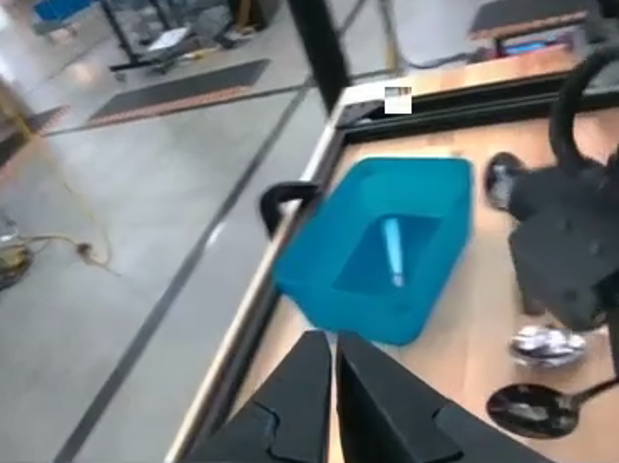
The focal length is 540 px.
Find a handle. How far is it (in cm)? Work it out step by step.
Location: (283, 193)
Edges: (263, 218), (305, 180)
Size in the image = √((305 − 263)² + (218 − 180)²) = 57 px
Actual size ≈ 6.8 cm
Depth = focal length × actual size ÷ size in the image = 540 × 6.8 ÷ 57 = 64.4 cm
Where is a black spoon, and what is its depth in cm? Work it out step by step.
Location: (532, 410)
Edges: (554, 390), (556, 436)
Size in the image = √((556 − 554)² + (436 − 390)²) = 46 px
Actual size ≈ 3.0 cm
Depth = focal length × actual size ÷ size in the image = 540 × 3.0 ÷ 46 = 35.2 cm
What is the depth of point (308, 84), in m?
3.16
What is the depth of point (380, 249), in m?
0.54
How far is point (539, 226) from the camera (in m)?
0.24
